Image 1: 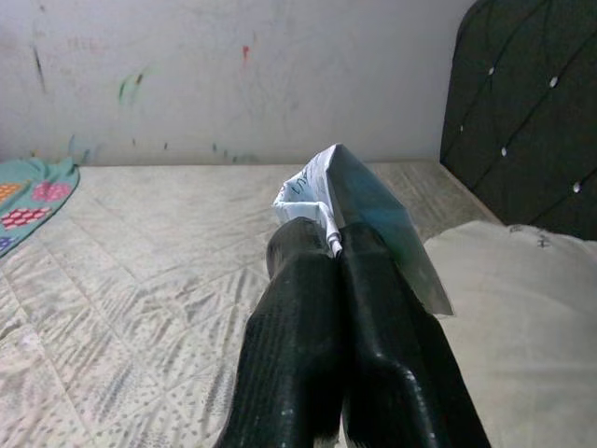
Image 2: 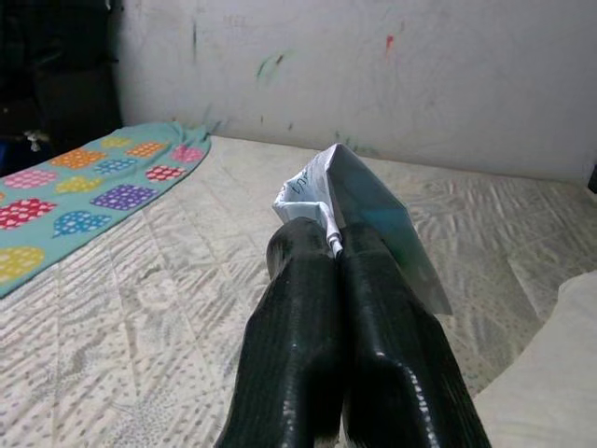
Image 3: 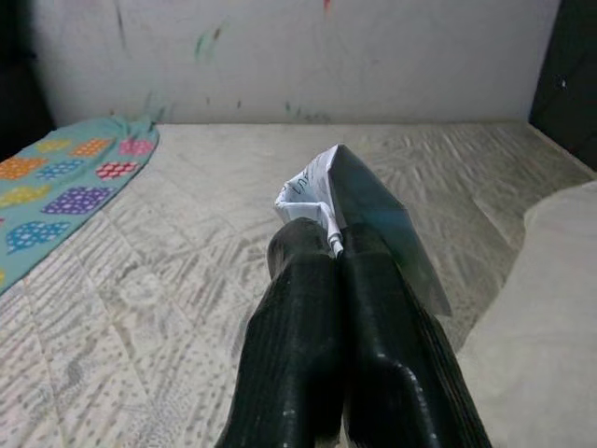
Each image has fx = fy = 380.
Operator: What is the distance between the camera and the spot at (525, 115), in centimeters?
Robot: 127.8
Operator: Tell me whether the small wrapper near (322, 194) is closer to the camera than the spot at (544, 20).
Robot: yep
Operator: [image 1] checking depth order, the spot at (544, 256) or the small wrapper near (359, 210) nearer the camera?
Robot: small wrapper near (359, 210)
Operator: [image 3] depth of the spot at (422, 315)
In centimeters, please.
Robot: 6.4
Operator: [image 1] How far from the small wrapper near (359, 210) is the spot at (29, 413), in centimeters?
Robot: 62.5
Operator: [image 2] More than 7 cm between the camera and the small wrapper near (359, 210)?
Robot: yep
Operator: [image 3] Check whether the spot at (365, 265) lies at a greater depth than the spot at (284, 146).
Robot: nope
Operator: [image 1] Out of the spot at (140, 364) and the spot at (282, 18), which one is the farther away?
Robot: spot at (282, 18)
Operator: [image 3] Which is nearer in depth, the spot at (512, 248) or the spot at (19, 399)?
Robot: spot at (19, 399)
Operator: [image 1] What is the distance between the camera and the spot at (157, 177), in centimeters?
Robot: 130.7
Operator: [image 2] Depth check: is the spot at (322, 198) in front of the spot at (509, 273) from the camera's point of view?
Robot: yep
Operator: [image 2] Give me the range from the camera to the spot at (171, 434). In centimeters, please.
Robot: 45.6
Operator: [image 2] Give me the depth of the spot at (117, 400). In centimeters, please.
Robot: 49.2
